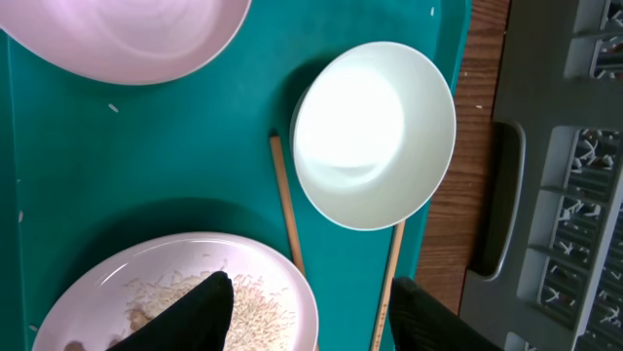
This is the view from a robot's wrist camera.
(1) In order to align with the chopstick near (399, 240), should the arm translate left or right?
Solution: right
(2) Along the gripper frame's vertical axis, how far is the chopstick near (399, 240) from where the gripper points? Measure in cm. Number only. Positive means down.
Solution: 10.2
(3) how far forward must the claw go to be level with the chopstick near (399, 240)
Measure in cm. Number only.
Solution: 15.6
